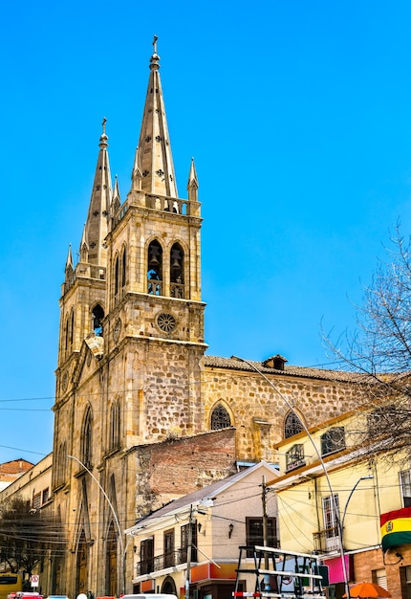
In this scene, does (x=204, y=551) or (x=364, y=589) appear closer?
(x=364, y=589)

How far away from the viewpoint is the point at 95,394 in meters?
54.2

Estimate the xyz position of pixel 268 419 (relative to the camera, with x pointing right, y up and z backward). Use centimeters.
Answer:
(370, -708, -5303)

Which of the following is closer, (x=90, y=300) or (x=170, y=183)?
(x=170, y=183)

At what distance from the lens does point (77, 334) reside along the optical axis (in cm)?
6288

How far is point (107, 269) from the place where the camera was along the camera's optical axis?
54.3m

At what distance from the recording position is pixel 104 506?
49.2 m

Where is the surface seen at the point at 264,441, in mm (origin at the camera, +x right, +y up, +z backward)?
(3374, -8146, -51562)

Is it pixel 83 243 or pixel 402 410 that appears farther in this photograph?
pixel 83 243

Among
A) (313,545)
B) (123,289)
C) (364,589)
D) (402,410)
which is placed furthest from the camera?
(123,289)

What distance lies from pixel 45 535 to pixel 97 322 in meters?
15.4

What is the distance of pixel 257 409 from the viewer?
5281 cm

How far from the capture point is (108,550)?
48250mm

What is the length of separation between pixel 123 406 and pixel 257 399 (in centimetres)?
924

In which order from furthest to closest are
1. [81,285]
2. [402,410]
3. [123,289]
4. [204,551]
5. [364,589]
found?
[81,285], [123,289], [204,551], [364,589], [402,410]

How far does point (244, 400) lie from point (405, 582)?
85.8ft

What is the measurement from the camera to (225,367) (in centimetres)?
5212

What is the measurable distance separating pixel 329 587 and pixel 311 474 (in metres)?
6.42

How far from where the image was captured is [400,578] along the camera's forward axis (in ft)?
88.0

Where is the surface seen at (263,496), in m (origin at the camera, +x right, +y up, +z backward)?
(2.04, -6.92, -31.64)

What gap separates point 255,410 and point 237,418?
4.49 feet

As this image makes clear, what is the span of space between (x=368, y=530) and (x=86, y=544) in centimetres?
2665

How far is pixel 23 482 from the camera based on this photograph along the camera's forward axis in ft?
256
